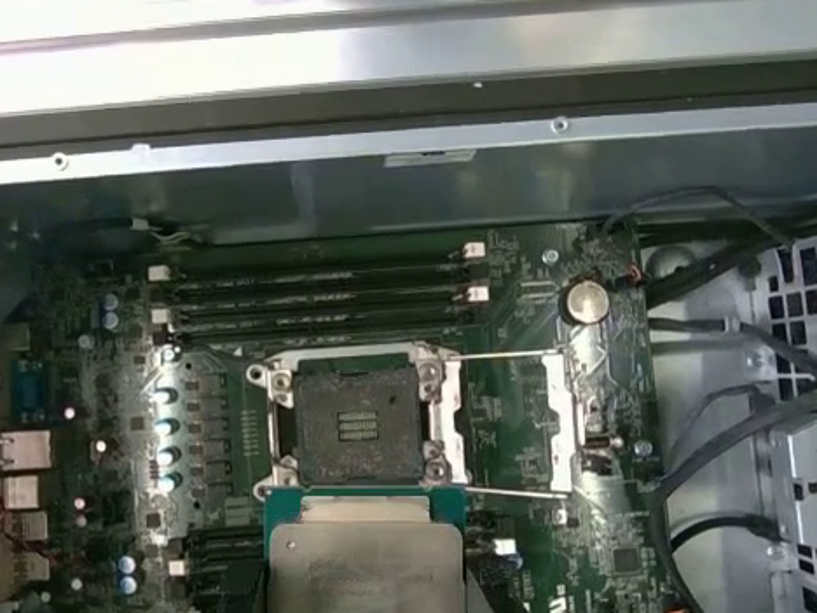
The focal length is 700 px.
Looking at the chip and the round coin battery, what sits nearer the lens is the chip.
Taking depth into account, the round coin battery @ (585,303) and the chip @ (363,603) are 22.1 cm apart.
To fit around the round coin battery, the fingers should spread 2.4 cm.
